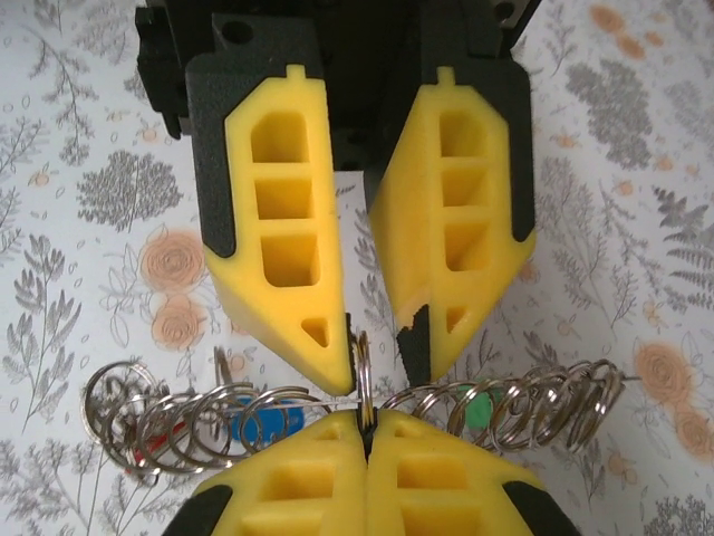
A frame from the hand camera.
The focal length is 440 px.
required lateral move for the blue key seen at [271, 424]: left
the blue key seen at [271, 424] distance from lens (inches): 8.9
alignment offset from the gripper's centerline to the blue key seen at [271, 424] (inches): left: 1.8; down: 3.9
